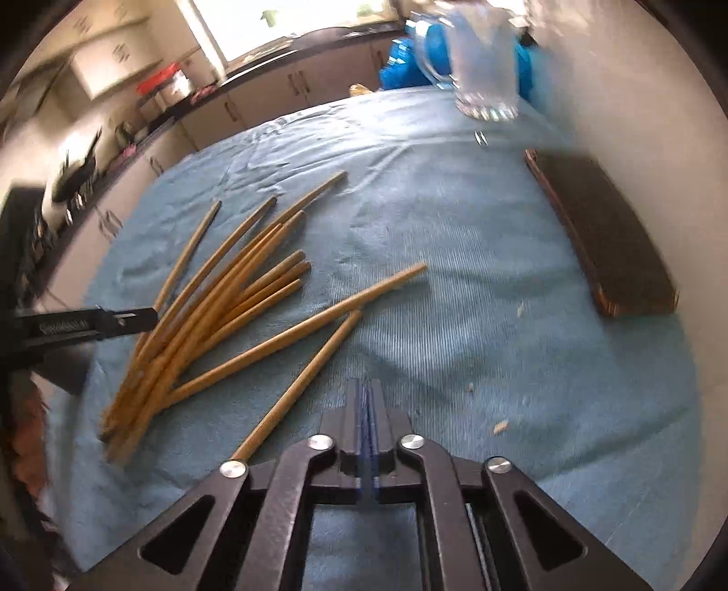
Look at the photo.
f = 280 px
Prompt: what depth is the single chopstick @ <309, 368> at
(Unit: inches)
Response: About 6 inches

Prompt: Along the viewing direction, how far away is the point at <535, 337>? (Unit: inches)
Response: About 5 inches

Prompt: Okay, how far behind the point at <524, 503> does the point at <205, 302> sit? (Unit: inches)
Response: About 5 inches

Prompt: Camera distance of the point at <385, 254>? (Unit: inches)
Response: About 7 inches

